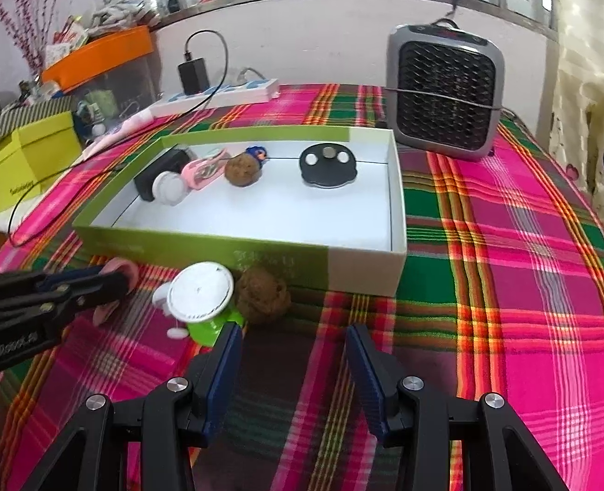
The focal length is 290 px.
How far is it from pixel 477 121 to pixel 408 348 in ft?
0.710

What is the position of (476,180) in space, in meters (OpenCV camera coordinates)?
(0.161, -0.062, 0.223)

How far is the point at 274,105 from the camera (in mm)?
400

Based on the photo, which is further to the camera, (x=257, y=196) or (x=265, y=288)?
(x=257, y=196)

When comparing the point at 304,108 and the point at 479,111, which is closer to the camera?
the point at 479,111

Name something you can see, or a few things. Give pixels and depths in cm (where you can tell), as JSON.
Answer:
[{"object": "grey heater", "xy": [446, 91], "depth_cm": 20.8}, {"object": "white-and-green toy", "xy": [201, 292], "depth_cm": 12.5}, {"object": "brown ball", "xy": [264, 295], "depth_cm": 13.0}, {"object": "box wall", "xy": [201, 248], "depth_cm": 15.5}, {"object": "yellow-green carton", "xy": [26, 160]}]

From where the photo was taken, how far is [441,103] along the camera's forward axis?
218mm

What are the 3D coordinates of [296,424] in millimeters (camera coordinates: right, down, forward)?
(-2, 79, 108)

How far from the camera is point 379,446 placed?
0.319ft

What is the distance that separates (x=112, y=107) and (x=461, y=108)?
2.081 ft

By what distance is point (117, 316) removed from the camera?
0.155 meters

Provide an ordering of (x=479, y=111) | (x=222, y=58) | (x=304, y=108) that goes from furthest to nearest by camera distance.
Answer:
(x=222, y=58) > (x=304, y=108) > (x=479, y=111)

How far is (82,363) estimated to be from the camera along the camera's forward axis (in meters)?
0.129

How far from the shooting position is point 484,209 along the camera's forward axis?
197 millimetres

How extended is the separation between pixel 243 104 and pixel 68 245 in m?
0.340

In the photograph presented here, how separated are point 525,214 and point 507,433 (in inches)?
8.52

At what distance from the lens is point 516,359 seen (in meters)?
0.112

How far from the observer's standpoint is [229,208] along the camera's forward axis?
218 mm
